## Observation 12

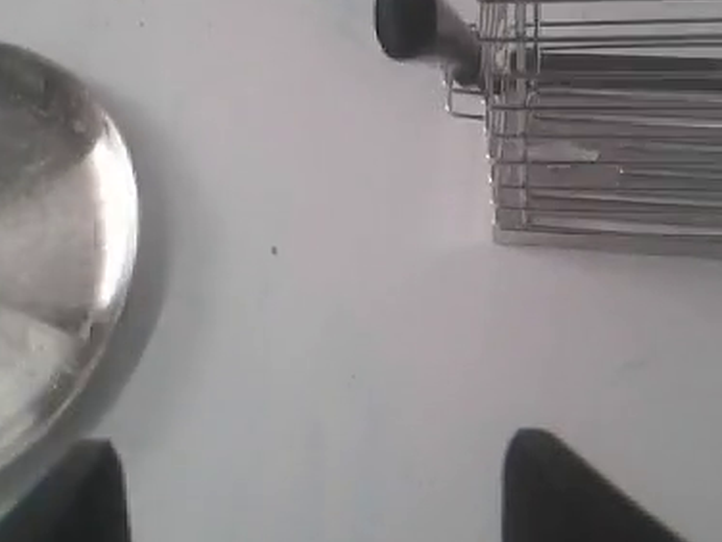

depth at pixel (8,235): 0.466 metres
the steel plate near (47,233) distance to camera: 0.464 metres
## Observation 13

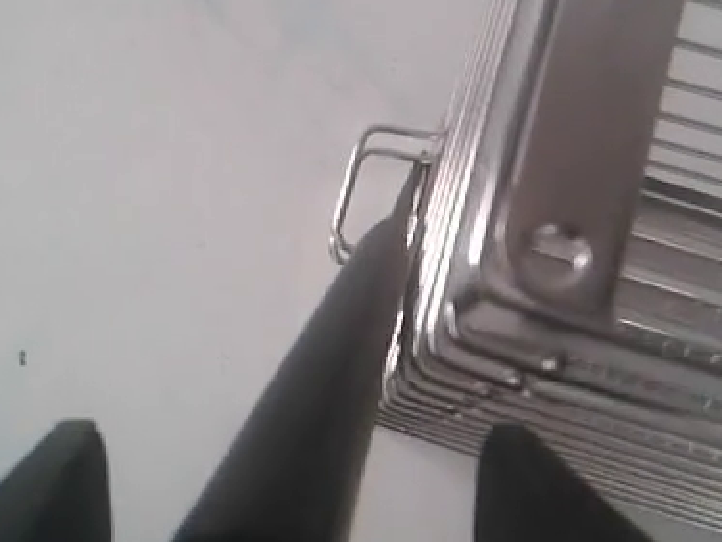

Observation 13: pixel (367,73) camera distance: 0.312 metres
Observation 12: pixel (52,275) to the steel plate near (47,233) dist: 0.024 metres
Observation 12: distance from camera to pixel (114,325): 0.437 metres
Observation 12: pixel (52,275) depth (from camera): 0.454 metres
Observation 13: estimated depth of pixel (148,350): 0.284 metres
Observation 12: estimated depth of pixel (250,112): 0.495 metres
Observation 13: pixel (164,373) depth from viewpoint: 0.283 metres
